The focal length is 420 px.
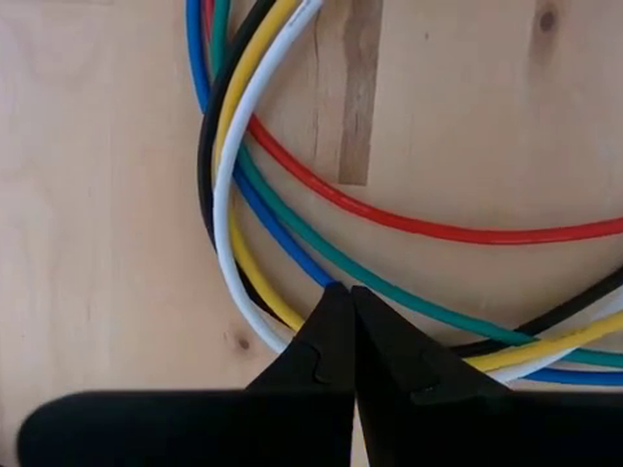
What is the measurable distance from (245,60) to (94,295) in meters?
0.098

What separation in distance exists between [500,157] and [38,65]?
0.157 metres

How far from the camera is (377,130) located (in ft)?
0.448

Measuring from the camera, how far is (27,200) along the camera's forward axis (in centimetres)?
14.8

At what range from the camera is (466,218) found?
0.452 feet

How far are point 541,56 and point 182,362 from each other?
15.8cm

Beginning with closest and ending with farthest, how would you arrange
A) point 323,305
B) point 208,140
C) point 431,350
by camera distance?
point 431,350 → point 323,305 → point 208,140

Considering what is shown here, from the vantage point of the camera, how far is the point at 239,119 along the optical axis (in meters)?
0.127

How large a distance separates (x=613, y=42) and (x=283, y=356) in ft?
0.456

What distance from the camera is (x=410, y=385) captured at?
61mm

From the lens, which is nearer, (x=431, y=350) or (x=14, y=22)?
(x=431, y=350)

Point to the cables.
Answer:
(279, 205)

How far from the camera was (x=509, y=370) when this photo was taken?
0.136 meters

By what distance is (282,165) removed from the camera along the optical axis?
13.7 cm

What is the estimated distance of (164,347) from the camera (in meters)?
0.151

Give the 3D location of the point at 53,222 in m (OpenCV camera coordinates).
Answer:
(-0.091, -0.004, 0.149)

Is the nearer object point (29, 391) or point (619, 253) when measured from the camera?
point (619, 253)

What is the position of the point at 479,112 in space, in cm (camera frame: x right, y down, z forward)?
(5.4, -3.9, 13.4)
